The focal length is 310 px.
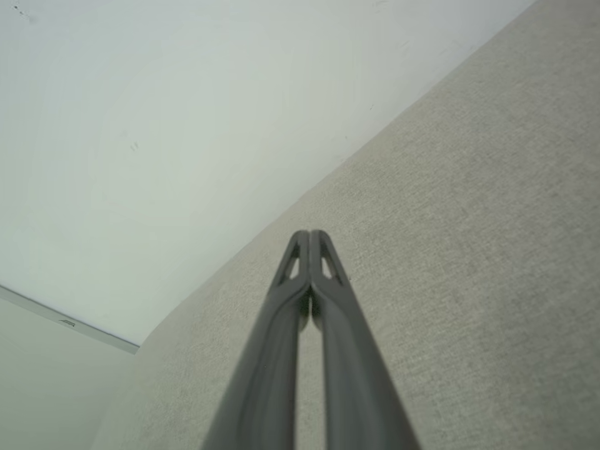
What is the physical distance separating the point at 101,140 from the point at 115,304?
54.7 cm

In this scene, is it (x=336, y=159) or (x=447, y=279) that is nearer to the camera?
(x=447, y=279)

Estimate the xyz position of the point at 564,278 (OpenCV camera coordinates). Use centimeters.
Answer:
(12.9, 2.6, 14.2)

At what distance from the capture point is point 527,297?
14.9cm

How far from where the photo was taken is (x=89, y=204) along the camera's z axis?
27.88 inches

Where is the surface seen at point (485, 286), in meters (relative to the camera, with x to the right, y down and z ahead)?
(0.104, 0.035, 0.168)

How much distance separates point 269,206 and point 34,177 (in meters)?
0.526

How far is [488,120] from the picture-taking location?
0.241m

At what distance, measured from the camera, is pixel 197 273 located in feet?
2.701

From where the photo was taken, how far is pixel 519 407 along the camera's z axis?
0.129 meters

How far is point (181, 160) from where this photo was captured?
62.6 cm

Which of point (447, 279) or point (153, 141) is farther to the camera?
point (153, 141)

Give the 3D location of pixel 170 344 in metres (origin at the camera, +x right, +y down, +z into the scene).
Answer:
(-0.216, 0.200, 0.516)

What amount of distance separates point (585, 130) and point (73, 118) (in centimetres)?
75.3

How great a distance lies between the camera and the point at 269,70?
0.515 metres

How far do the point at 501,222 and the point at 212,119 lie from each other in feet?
1.713

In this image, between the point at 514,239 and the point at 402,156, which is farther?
the point at 402,156

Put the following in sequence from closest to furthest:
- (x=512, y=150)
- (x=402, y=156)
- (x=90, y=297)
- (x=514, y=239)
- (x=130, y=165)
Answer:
(x=514, y=239) < (x=512, y=150) < (x=402, y=156) < (x=130, y=165) < (x=90, y=297)

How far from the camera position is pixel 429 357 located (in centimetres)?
17.0

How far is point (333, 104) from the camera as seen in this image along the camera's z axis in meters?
0.543

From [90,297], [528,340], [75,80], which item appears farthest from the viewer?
[90,297]

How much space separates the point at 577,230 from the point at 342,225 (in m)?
0.194

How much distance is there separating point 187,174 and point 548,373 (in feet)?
2.118
